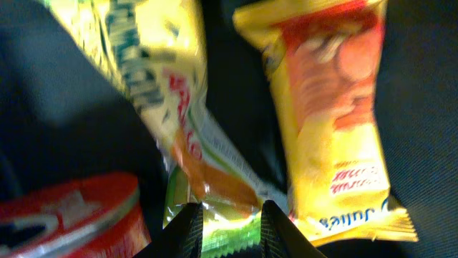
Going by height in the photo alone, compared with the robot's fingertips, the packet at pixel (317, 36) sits higher.
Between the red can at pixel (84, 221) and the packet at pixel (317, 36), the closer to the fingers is the red can.
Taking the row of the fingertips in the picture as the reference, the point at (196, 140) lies above it.
